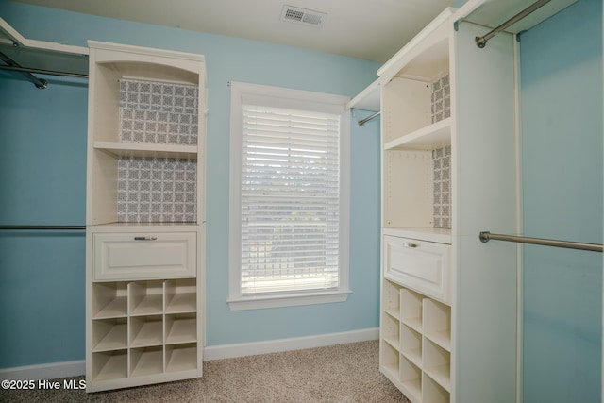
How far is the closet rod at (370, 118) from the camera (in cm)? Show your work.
Edges: (358, 124), (379, 112)
Real size: about 22.5 cm
Size in pixels = sqrt((379 - 358)^2 + (124 - 112)^2) = 24 px
Focal length: about 280 px
Depth = focal length * real size / size in pixels = 280 * 22.5 / 24 = 262.5 cm
